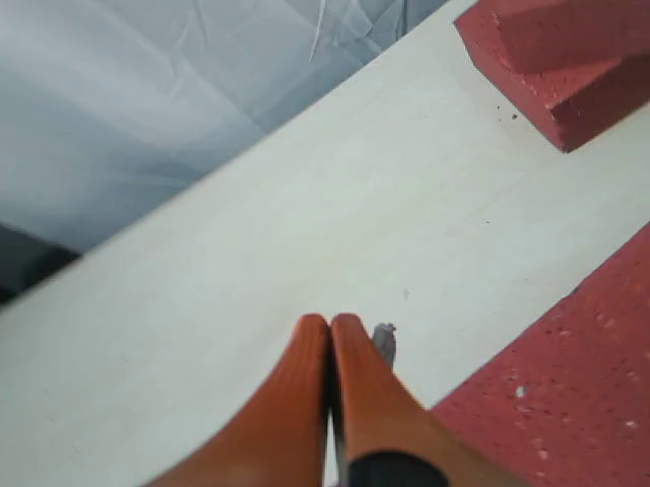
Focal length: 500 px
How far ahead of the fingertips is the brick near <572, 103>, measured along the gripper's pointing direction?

Approximately 19.7 cm

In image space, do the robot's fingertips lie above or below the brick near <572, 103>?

Below

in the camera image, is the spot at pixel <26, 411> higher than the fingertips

No

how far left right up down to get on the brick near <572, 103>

Right 14.3 cm, up 3.3 cm

